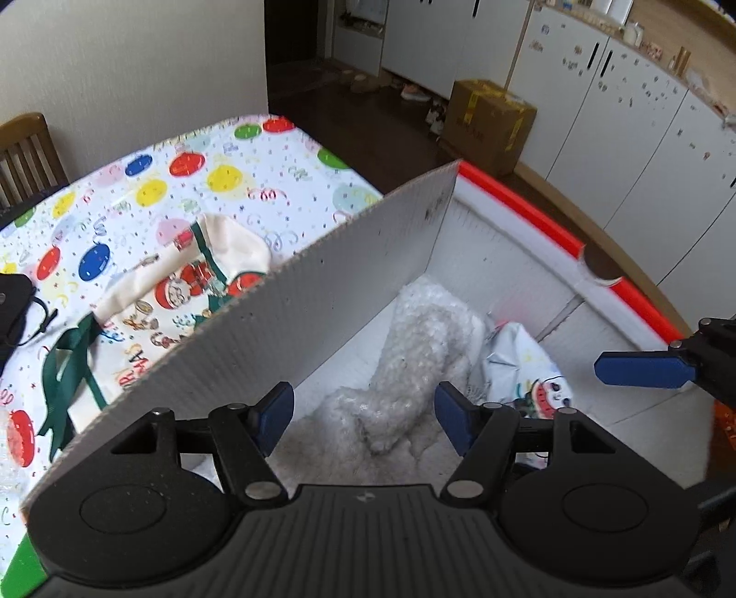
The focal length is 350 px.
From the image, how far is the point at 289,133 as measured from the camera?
360 millimetres

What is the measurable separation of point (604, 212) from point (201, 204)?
1.67 metres

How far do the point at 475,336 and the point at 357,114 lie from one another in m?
1.99

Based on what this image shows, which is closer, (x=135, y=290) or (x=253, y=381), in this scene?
(x=253, y=381)

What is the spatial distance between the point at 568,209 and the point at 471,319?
1631 mm

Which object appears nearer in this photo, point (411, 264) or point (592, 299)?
point (592, 299)

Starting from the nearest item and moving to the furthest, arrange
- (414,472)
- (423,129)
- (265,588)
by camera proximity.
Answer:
1. (265,588)
2. (414,472)
3. (423,129)

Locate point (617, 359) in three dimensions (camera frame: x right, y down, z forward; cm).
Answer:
(12.4, 2.6, 13.5)

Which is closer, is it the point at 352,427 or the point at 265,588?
the point at 265,588

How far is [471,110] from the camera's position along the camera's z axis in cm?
135.3

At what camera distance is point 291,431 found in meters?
0.17

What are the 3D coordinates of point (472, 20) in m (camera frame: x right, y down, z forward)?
(0.550, -1.465, 1.252)

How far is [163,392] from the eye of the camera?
0.10m

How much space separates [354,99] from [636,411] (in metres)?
2.28

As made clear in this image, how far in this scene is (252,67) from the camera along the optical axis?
87.6cm

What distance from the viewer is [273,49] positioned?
2019 millimetres

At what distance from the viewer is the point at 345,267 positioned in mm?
159

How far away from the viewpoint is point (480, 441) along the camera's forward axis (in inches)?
3.00

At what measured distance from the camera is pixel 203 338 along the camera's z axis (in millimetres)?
109

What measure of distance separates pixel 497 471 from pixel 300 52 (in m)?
3.01

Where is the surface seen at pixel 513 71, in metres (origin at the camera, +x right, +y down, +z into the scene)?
(0.721, -1.145, 1.278)

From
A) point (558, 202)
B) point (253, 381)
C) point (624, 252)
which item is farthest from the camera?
point (558, 202)

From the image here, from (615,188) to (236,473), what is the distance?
1.71m
